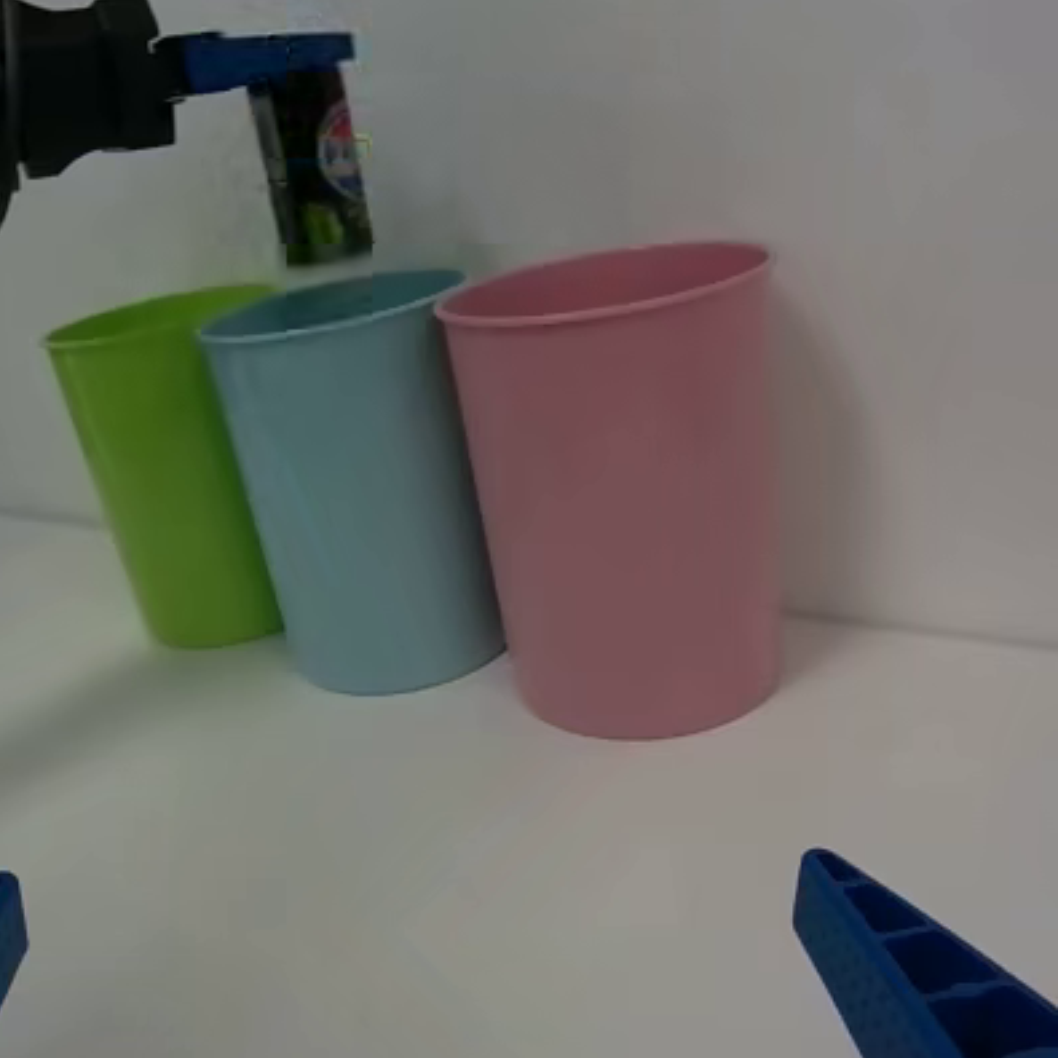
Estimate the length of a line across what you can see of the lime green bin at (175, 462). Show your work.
Physical span: about 23.5 cm
Edges: (157, 298), (166, 643)
Span in pixels = sqrt((166 - 157)^2 + (643 - 298)^2) = 345 px
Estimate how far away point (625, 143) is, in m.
0.530
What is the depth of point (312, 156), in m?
0.506
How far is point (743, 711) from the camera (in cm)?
51.3
